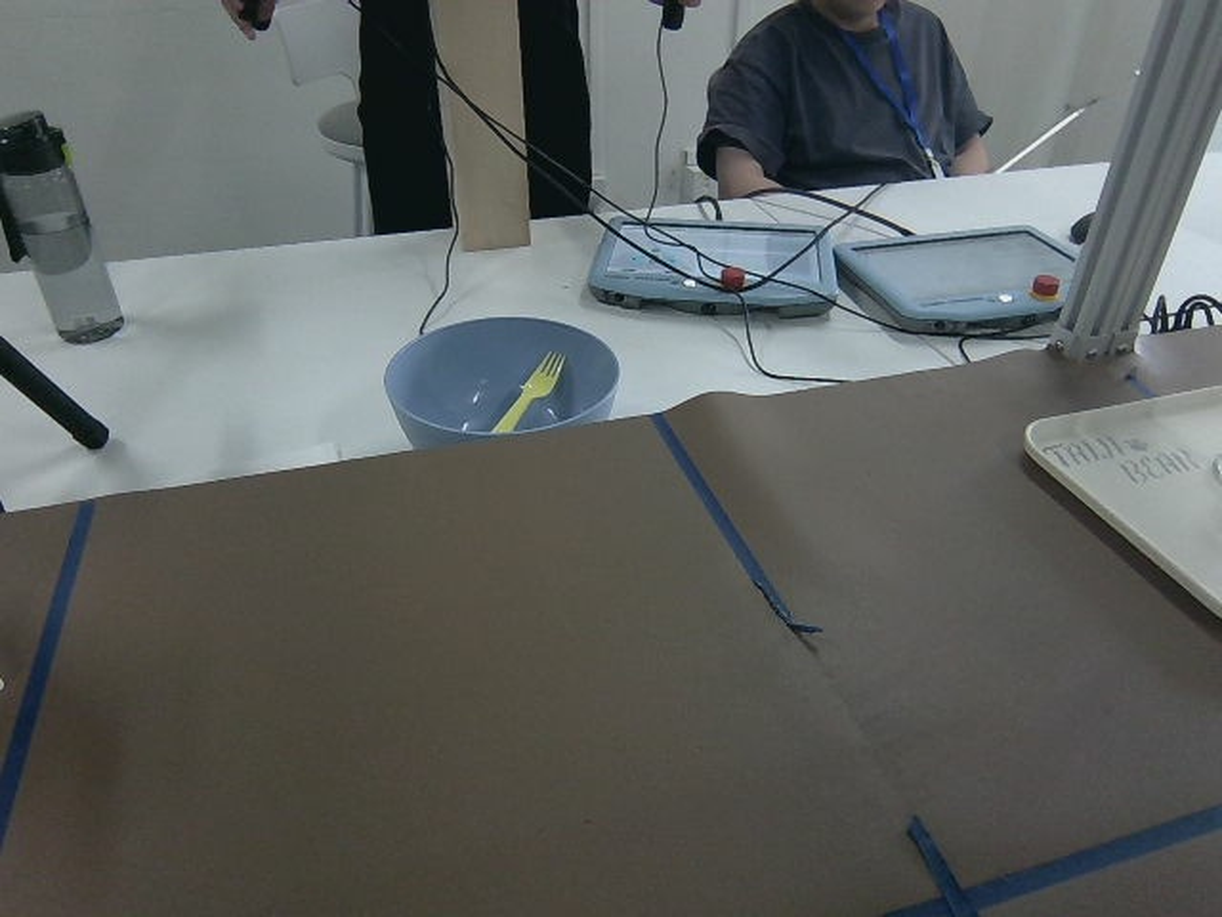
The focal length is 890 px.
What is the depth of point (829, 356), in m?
0.969
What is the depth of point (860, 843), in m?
0.400
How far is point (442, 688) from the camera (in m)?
0.467
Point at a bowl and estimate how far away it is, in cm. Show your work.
Position in the image: (455, 381)
Opposite edges: (387, 394), (616, 358)
Span in the image = sqrt((616 - 387)^2 + (394 - 358)^2) = 232 px
Real span: about 19.4 cm
Depth = focal length * real span / span in the image = 890 * 19.4 / 232 = 74.4 cm
